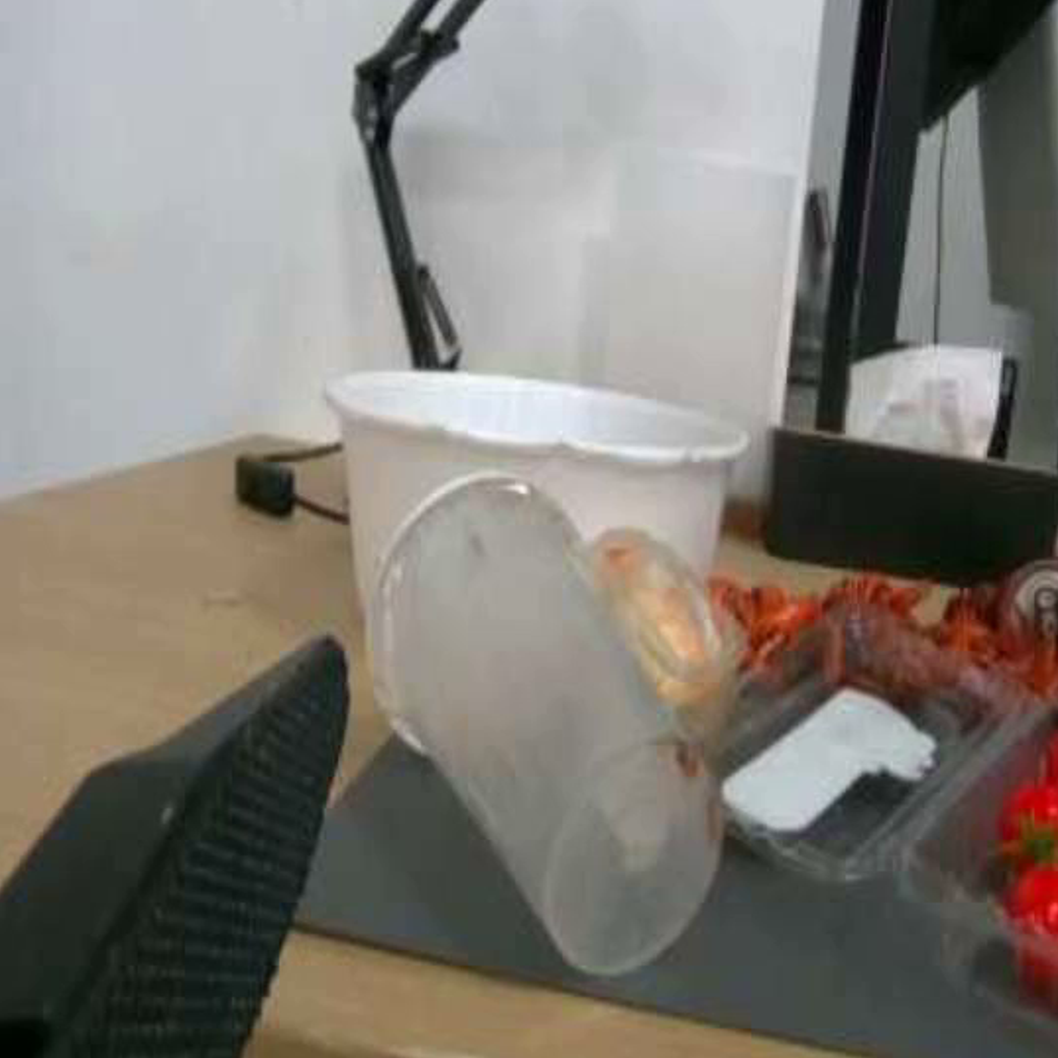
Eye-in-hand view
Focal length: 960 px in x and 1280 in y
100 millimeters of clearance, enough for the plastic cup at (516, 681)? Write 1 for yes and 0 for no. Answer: 1
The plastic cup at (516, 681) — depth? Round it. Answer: Estimated at 28 centimeters.
